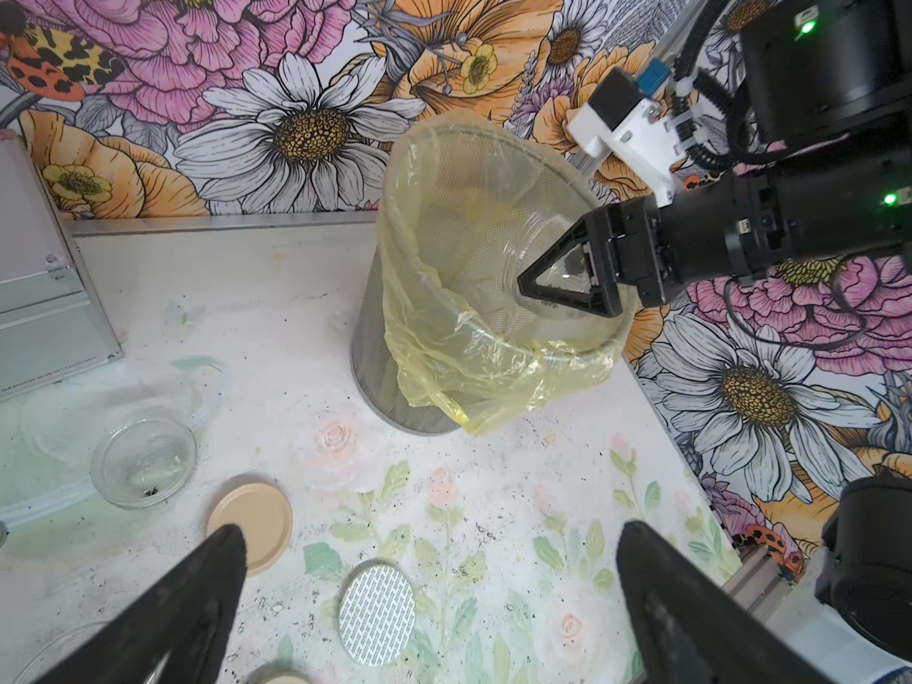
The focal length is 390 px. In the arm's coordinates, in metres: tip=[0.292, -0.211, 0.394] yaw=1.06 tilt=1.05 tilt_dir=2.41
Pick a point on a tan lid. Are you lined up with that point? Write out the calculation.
Tan lid: pixel (256, 508)
Spot straight below the gripper: (307, 570)
Gap right in the image ≈ -0.060 m
Gap up in the image ≈ 0.051 m
Image right, in the arm's axes = (cos(yaw), sin(yaw)) = (cos(1.06), sin(1.06)) = (0.489, 0.872)
Image up, in the arm's axes = (-sin(yaw), cos(yaw)) = (-0.872, 0.489)
Move = gap right · image right + gap up · image up = -0.060 · (0.489, 0.872) + 0.051 · (-0.872, 0.489) = (-0.074, -0.027) m
Goal = tip + move = (0.292, -0.211) + (-0.074, -0.027) = (0.218, -0.238) m
Length of the move = √((-0.074)² + (-0.027)²) = 0.079 m
Lined up (within 0.02 m)? 0.079 ≥ 0.02, so no
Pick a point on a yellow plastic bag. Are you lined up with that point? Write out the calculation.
Yellow plastic bag: pixel (481, 198)
Spot straight below the gripper: (307, 570)
Gap right in the image ≈ 0.131 m
Gap up in the image ≈ 0.364 m
Image right, in the arm's axes = (cos(yaw), sin(yaw)) = (cos(1.06), sin(1.06)) = (0.489, 0.872)
Image up, in the arm's axes = (-sin(yaw), cos(yaw)) = (-0.872, 0.489)
Move = gap right · image right + gap up · image up = 0.131 · (0.489, 0.872) + 0.364 · (-0.872, 0.489) = (-0.253, 0.292) m
Goal = tip + move = (0.292, -0.211) + (-0.253, 0.292) = (0.039, 0.081) m
Length of the move = √((-0.253)² + 0.292²) = 0.386 m
Lined up (within 0.02 m)? 0.386 ≥ 0.02, so no
